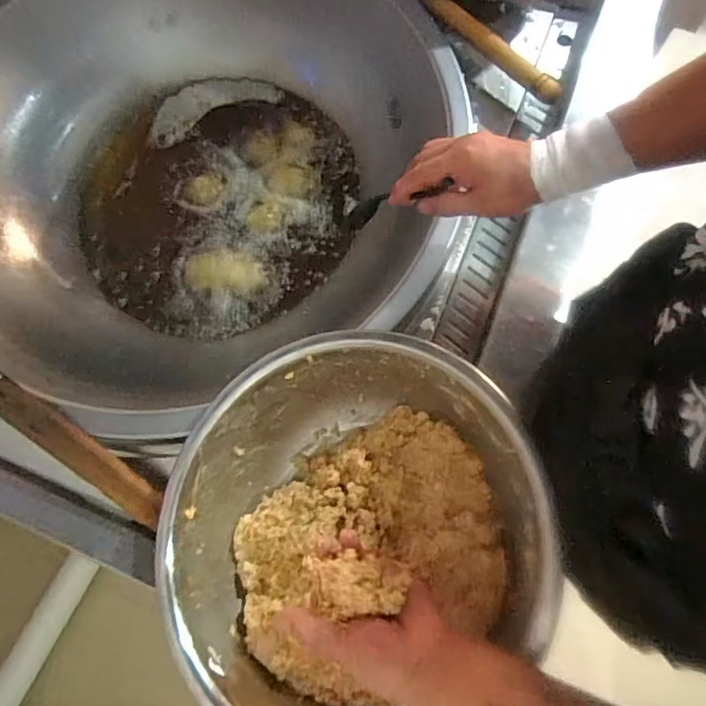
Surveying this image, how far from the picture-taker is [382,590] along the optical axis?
0.468m

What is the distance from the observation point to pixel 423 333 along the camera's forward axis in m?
0.719

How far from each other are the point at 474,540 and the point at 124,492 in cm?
37.8

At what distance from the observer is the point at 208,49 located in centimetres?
93.4

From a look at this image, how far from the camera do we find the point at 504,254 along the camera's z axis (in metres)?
0.731

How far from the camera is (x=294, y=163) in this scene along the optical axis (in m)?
0.912

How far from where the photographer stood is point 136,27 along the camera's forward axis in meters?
0.913

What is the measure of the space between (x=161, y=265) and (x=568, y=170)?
64.1 centimetres

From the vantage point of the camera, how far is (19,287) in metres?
0.811

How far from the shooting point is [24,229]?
33.96 inches

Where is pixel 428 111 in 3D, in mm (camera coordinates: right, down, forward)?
(113, -362, 794)

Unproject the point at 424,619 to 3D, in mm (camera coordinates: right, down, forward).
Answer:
(57, 205, 465)

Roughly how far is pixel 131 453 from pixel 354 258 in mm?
412

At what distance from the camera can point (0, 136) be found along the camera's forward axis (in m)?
0.855

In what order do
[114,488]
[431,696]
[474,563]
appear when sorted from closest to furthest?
[431,696] < [474,563] < [114,488]

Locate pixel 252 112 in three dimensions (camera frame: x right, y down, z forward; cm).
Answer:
(-17.5, -42.1, 93.8)

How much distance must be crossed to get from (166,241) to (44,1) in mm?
431

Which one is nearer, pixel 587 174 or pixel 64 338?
pixel 587 174

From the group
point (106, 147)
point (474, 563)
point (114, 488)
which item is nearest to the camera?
point (474, 563)

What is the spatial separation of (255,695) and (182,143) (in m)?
0.788

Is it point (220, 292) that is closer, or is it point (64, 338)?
point (64, 338)

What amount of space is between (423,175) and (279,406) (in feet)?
0.981

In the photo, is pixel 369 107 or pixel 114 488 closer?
pixel 114 488
